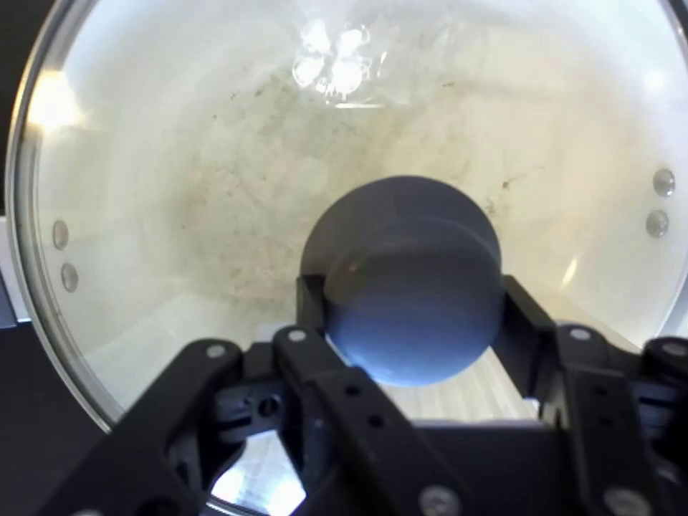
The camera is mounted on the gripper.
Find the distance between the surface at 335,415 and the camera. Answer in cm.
9.1 cm
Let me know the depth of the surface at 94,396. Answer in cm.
20.4 cm
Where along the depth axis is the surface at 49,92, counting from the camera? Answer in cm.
17.6 cm
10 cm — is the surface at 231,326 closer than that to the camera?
no
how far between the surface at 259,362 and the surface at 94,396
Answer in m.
0.118 m
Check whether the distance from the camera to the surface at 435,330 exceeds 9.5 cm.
yes
